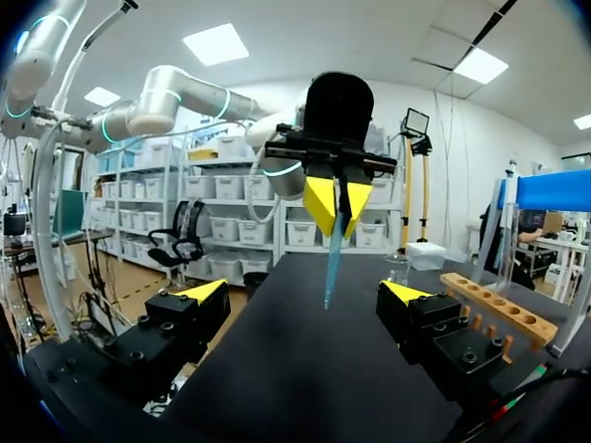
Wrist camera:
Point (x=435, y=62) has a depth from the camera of 146 centimeters.
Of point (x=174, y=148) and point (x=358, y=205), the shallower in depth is point (x=358, y=205).
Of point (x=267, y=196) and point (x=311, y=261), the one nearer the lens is point (x=311, y=261).
